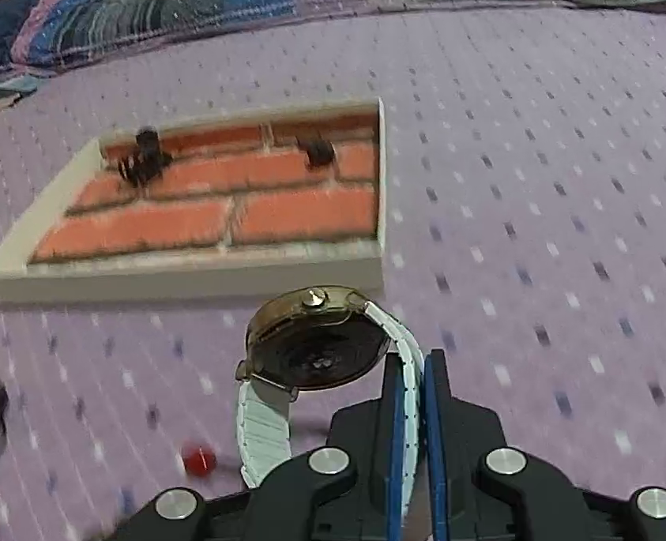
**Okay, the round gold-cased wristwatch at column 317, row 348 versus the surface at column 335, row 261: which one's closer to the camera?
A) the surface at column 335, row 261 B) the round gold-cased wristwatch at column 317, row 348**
B)

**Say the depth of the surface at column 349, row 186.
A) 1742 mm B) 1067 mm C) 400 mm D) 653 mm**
C)

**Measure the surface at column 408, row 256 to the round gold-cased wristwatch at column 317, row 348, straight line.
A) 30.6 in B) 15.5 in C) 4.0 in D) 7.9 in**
D)

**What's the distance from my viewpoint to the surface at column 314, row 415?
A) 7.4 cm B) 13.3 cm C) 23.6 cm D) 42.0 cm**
C)

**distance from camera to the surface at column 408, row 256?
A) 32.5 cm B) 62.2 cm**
A)

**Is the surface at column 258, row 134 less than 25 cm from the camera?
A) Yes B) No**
B)

